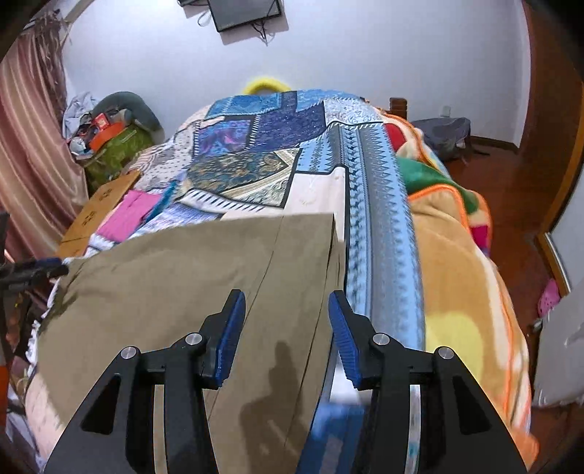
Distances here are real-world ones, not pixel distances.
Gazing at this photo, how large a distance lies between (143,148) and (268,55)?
3.781ft

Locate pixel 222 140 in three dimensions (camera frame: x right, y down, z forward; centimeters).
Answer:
(-17.4, -27.9, 56.0)

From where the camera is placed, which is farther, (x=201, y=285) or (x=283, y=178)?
(x=283, y=178)

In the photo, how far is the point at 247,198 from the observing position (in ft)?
1.088

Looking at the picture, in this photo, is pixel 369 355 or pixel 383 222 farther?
pixel 383 222

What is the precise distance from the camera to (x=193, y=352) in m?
0.068

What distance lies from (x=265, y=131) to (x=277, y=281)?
46.8cm

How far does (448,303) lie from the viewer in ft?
0.591

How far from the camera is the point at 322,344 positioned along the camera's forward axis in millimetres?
179

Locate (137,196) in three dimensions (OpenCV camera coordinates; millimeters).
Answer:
(-417, -128, 530)

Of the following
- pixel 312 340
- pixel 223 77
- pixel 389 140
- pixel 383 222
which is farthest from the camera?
pixel 223 77

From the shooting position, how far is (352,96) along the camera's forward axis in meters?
0.488

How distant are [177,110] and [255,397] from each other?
5.910 ft

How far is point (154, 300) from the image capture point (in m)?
0.198

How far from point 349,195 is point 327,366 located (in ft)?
0.734

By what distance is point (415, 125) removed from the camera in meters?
1.094

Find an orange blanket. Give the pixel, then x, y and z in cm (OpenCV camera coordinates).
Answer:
(456, 291), at (17.9, 5.3, 18.3)

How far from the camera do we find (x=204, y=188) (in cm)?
32.4
